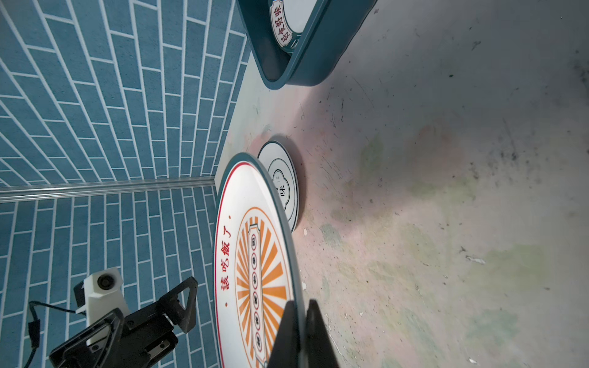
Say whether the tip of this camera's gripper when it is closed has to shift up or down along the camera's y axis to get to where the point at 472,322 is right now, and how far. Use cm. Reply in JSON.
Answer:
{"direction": "down", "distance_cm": 4.6}

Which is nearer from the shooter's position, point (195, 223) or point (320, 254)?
point (320, 254)

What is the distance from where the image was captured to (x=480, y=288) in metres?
0.159

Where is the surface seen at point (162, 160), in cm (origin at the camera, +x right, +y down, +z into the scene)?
(-49.5, -10.7, 74.7)

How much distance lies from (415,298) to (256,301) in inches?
6.01

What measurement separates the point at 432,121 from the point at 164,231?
90.6cm

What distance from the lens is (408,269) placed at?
0.204 metres

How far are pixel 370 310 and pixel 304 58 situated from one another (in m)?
0.277

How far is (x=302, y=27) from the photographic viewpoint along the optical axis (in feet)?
0.887

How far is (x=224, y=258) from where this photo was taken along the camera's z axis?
0.711 feet

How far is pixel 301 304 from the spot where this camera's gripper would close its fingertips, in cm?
1.2

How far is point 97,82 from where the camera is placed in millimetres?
449

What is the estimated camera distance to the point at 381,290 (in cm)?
23.5

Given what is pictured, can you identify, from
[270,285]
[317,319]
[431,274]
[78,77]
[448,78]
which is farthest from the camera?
[78,77]

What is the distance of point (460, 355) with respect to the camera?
0.174 metres

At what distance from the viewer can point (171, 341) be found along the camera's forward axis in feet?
0.942

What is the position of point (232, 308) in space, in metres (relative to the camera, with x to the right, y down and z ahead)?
(-0.067, 0.108, 0.206)

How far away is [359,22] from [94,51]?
503mm

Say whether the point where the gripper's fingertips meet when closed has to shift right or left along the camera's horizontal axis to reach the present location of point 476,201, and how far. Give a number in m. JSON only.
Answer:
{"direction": "right", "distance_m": 0.134}

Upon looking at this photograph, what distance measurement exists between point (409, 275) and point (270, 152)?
0.302 meters

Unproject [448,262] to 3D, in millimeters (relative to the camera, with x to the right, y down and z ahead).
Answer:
(126, 55, 175)

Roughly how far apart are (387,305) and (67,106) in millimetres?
739

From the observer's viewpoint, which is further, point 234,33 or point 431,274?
point 234,33

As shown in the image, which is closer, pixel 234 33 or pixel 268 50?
pixel 268 50

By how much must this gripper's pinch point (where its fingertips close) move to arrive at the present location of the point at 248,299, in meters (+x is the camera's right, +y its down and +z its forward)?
(-0.042, 0.035, 0.082)

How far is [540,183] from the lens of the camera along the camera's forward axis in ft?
0.422

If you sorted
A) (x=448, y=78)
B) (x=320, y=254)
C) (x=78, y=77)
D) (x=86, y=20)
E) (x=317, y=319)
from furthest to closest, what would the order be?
(x=78, y=77) > (x=86, y=20) > (x=320, y=254) > (x=448, y=78) > (x=317, y=319)
